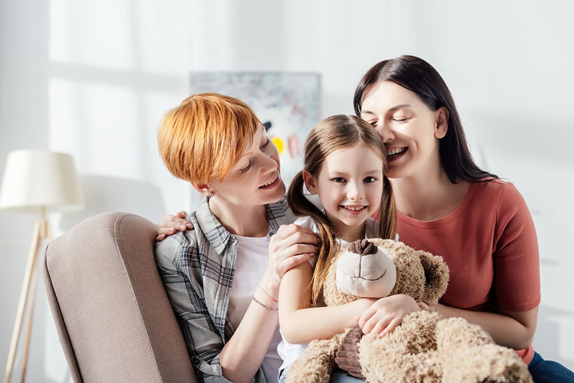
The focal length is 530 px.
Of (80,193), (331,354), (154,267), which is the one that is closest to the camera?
(331,354)

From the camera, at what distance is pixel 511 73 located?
11.7 ft

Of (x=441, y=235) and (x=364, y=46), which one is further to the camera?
(x=364, y=46)

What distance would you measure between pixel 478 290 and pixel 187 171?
2.87 ft

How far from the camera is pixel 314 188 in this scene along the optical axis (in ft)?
4.40

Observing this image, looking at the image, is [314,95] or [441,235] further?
[314,95]

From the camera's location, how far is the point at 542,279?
344cm

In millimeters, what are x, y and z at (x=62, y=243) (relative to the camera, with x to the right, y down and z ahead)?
(-607, 141, 1439)

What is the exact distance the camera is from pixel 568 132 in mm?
3506

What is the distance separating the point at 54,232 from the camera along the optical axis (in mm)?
3570

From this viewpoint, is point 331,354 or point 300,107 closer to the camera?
point 331,354

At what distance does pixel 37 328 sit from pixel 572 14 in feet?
13.5

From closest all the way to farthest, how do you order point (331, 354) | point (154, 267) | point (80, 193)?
point (331, 354), point (154, 267), point (80, 193)

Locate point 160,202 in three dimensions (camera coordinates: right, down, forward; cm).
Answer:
(-86, 7, 361)

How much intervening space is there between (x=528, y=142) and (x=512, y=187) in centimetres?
218

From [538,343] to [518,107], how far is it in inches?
60.4

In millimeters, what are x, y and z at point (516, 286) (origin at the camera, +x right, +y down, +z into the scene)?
(646, 266, 1498)

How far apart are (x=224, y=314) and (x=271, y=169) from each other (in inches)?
15.9

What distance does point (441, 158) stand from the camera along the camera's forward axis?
1621mm

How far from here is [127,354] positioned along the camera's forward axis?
130 cm

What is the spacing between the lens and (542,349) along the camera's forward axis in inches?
133

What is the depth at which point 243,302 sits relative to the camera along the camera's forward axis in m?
1.47

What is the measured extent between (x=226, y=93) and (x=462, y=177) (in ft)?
7.48
